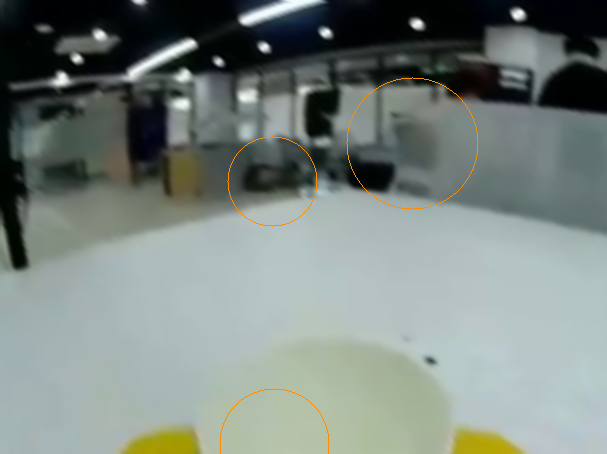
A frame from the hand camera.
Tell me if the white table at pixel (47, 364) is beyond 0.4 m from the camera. no
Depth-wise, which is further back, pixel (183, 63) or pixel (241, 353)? From the camera's viewpoint, the farther of pixel (183, 63) and pixel (241, 353) is pixel (183, 63).
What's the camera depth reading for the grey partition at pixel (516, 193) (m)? The camera sees the grey partition at pixel (516, 193) at a depth of 0.73 m.
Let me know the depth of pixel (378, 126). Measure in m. From the viewpoint of this photo, pixel (378, 126) is 5.77 m away.
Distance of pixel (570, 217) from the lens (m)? The depth of pixel (570, 217) is 0.65 m.
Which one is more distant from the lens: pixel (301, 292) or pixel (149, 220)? Of pixel (301, 292) and pixel (149, 220), the more distant from the viewpoint is pixel (149, 220).
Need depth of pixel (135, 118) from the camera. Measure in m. The z-distance from the camera to pixel (135, 118) is 5.43 m.
